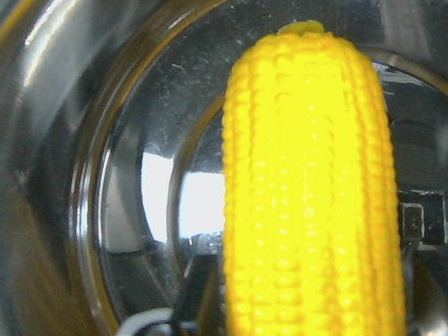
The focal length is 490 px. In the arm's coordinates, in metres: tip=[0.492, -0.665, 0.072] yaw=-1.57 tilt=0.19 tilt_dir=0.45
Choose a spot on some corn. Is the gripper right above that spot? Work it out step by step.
Corn: at (315, 277)
Spot straight below the gripper: (315, 276)
Offset right in the picture ≈ 0.001 m
Offset up in the picture ≈ 0.008 m
Picture right, in the arm's axes = (cos(yaw), sin(yaw)) = (cos(-1.57), sin(-1.57)) = (0.001, -1.000)
Picture up, in the arm's axes = (-sin(yaw), cos(yaw)) = (1.000, 0.001)
Move = offset right · picture right + offset up · picture up = 0.001 · (0.001, -1.000) + 0.008 · (1.000, 0.001) = (0.008, -0.001) m
Target = tip + move = (0.492, -0.665) + (0.008, -0.001) = (0.500, -0.666) m
Distance to move = √(0.008² + (-0.001)²) = 0.008 m
Lined up (within 0.02 m)? 0.008 < 0.02, so yes
